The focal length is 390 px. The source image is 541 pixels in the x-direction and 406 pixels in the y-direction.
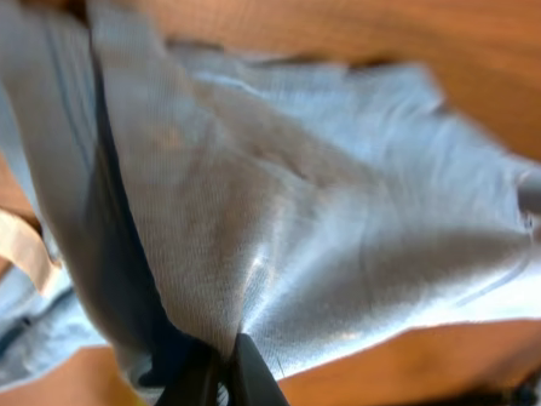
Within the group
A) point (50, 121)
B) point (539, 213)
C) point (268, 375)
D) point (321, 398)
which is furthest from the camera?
point (321, 398)

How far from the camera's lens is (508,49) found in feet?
0.755

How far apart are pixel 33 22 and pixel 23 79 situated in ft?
0.068

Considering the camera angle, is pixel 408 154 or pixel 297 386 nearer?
pixel 408 154

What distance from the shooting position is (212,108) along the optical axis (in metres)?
0.175

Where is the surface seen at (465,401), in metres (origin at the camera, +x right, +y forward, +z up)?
(0.310, 0.659, -0.319)

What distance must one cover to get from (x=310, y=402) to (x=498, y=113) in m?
0.359

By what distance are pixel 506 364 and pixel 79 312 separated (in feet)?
2.088

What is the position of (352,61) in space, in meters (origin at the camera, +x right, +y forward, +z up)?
(0.039, 0.197, 0.068)

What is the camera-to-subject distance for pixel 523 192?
31.4 centimetres

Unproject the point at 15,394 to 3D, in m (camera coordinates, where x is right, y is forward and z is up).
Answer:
(-0.183, 0.259, -0.138)

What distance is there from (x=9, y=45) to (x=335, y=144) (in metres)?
0.158

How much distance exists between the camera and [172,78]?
16.1cm

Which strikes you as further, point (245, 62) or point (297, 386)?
point (297, 386)

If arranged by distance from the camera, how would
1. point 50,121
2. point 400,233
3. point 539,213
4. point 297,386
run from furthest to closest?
1. point 297,386
2. point 539,213
3. point 400,233
4. point 50,121

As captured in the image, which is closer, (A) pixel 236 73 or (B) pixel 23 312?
(A) pixel 236 73

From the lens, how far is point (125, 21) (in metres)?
0.145

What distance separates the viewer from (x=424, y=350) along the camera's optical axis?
0.473 meters

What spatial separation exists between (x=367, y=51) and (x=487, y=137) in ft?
0.404

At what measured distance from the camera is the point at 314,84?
194mm

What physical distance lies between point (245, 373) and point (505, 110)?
258 millimetres

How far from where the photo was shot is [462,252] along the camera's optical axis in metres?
0.303

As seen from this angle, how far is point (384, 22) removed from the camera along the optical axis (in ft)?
0.624
